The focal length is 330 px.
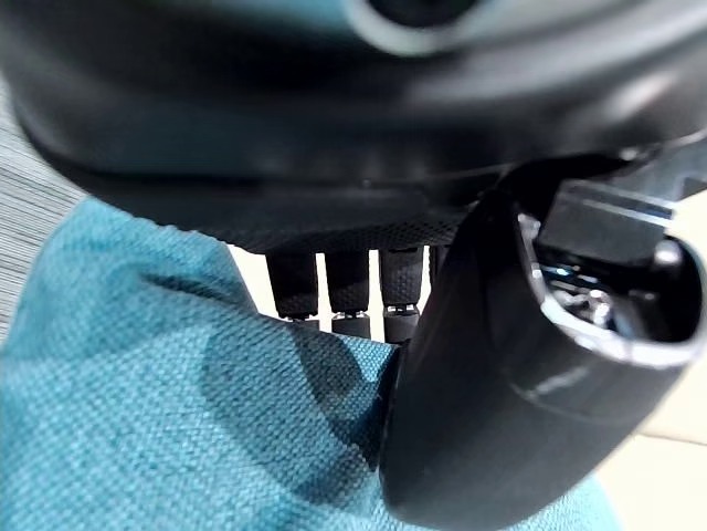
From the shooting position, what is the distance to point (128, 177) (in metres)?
0.060

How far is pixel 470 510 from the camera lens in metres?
0.080

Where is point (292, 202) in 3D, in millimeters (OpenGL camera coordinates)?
(-15, 15, -66)

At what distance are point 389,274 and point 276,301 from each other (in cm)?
4.6

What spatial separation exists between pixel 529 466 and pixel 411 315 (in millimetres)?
77

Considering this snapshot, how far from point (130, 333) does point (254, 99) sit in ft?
0.193

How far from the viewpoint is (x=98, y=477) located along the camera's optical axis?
6.1 centimetres

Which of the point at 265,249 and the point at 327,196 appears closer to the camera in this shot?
the point at 327,196

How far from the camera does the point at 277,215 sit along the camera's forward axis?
0.227 feet

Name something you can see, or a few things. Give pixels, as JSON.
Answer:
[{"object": "cloth", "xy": [187, 398]}]

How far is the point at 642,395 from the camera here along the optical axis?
0.055m

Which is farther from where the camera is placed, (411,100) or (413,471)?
(413,471)

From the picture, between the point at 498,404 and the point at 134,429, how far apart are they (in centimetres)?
7.1

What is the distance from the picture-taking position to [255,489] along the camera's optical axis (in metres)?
0.072

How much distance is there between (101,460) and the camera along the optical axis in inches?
2.45

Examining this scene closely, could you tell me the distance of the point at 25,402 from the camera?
0.213ft

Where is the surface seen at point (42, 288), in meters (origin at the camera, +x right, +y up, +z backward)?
(-0.083, -0.002, -0.084)

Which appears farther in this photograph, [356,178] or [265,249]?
[265,249]
